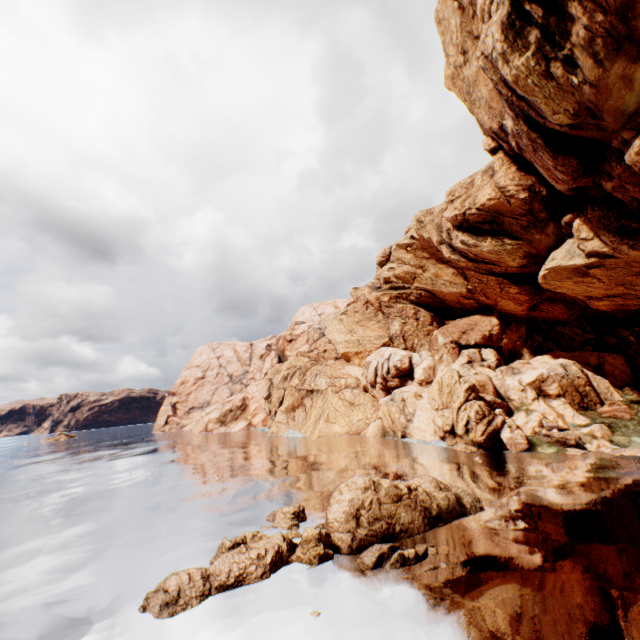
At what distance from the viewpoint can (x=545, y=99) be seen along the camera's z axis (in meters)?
18.8

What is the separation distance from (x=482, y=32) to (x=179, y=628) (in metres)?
38.1

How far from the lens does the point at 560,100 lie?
60.4 feet

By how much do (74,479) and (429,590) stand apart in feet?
131

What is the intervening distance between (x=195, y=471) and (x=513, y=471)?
29.9 meters

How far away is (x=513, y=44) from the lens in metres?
18.6

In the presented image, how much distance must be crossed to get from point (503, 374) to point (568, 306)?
41.5 ft

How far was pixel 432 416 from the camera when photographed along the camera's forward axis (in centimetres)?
3775

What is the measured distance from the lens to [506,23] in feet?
61.1

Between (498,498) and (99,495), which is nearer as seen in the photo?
(498,498)

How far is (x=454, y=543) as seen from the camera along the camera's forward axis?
47.2 feet

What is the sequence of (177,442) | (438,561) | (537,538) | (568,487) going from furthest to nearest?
(177,442), (568,487), (537,538), (438,561)

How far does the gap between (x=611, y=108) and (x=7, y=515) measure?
4757 cm

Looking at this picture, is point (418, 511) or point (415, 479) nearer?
point (418, 511)

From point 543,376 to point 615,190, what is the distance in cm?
2010

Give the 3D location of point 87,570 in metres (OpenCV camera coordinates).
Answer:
(-10.74, 11.57, 14.78)

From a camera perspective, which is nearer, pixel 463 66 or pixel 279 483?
pixel 279 483

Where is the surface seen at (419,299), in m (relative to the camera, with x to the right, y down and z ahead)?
(17.05, -3.51, 54.84)

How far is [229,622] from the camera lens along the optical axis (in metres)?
10.5

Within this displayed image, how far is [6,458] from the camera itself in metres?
59.2

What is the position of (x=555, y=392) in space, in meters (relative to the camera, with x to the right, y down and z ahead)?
(25.64, 7.89, 34.84)

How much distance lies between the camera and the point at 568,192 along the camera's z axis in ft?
95.7

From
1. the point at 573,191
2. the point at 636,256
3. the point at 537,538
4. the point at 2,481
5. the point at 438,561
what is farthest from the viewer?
the point at 2,481
